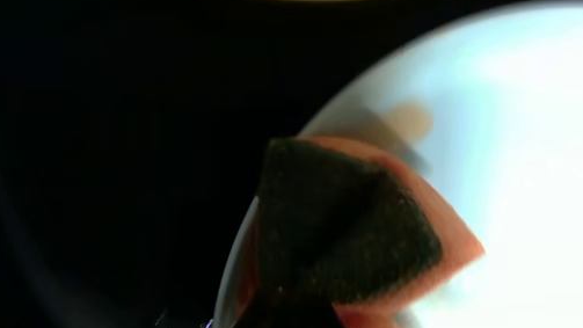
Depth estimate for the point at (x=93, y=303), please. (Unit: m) 0.111 m.
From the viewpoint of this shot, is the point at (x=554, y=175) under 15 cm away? Yes.
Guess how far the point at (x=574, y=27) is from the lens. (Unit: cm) 11.2 cm.
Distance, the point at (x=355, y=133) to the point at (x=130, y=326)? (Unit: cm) 9.0 cm.
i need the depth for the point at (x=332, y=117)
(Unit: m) 0.113 m.
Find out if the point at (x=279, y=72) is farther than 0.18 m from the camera No.
